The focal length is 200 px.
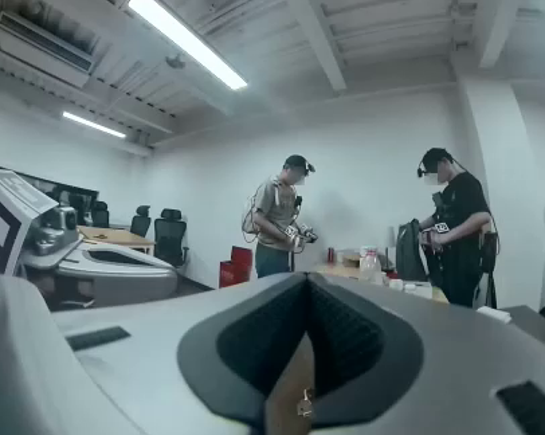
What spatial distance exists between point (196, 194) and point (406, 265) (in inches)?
112.41

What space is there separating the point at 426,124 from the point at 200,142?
3145 mm

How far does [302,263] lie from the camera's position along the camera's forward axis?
2203mm

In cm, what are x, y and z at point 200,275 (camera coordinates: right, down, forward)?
(-104.7, 86.6, 302.5)

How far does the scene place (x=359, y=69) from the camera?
5.613 feet

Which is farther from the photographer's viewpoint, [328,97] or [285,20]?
[328,97]

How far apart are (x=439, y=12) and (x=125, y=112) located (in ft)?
13.892

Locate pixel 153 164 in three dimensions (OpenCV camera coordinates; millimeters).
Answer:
(-2429, -958, 3839)

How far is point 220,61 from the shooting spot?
1.286 metres

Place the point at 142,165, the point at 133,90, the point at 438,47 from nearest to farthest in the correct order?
the point at 438,47
the point at 133,90
the point at 142,165

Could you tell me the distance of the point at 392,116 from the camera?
65.11 inches

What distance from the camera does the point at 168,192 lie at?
11.447 feet

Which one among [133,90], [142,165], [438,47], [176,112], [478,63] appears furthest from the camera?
[142,165]

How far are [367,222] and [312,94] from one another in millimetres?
1564

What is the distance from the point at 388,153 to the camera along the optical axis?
170.7 centimetres

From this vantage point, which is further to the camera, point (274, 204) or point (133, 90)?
point (133, 90)

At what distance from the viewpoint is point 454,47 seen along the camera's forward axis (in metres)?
1.031

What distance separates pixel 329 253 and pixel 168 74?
7.946ft

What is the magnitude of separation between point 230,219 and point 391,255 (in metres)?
1.950

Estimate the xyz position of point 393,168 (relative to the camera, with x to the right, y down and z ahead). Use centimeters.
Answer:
(116.7, -43.6, 169.1)

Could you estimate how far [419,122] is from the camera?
1519 millimetres

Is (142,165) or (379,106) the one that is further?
(142,165)

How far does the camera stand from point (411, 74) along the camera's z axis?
142.9cm
